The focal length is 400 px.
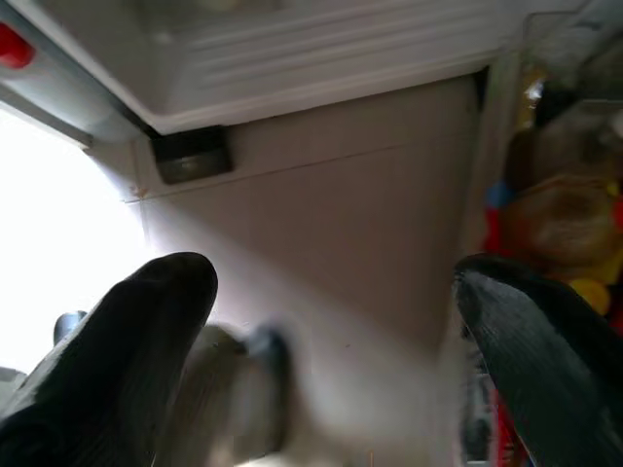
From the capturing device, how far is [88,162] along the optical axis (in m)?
0.663

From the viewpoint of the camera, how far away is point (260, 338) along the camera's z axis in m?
0.619

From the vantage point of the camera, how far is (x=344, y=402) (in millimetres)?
608

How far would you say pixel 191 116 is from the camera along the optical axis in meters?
0.584

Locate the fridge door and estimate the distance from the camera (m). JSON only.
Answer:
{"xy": [321, 73], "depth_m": 0.582}

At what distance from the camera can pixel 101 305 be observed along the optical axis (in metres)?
0.069

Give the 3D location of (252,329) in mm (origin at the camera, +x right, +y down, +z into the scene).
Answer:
(-91, 158, 623)

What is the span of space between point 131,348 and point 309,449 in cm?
62.5

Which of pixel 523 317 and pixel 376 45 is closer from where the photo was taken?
pixel 523 317

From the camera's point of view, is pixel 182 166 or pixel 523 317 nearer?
pixel 523 317

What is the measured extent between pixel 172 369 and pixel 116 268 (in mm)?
636

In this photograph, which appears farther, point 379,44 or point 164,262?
point 379,44

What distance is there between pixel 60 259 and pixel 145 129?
26.2 centimetres

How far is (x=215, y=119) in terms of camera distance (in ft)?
1.977

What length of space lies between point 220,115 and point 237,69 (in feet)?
0.232

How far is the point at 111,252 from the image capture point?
64.5 cm

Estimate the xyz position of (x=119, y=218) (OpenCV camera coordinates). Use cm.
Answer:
(-31.6, -1.8, 65.1)

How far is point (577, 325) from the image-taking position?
6.4 centimetres
